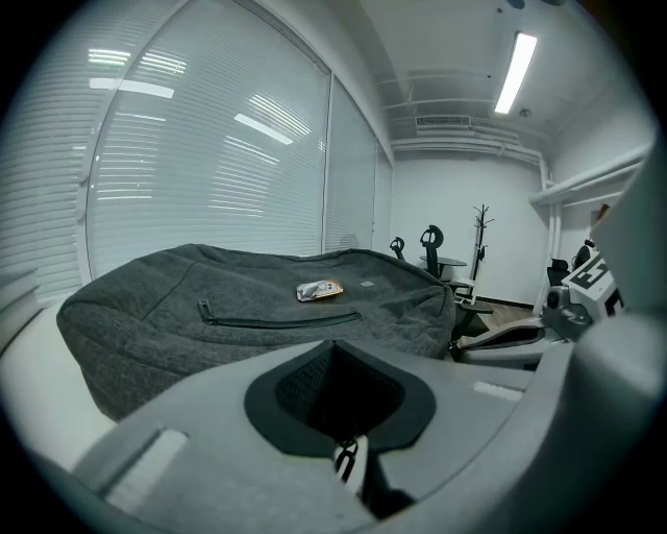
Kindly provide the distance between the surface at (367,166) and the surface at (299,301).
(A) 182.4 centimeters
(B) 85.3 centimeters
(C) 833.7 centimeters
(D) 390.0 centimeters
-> A
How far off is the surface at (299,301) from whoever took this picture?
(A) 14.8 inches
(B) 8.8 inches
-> B
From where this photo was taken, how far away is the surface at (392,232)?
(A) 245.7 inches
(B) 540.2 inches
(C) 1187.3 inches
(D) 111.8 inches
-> D
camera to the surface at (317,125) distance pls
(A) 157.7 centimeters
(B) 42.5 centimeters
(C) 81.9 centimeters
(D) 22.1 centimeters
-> C
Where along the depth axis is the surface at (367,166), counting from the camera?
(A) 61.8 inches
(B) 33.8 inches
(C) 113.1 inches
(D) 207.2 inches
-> A
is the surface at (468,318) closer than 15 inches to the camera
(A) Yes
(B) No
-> B
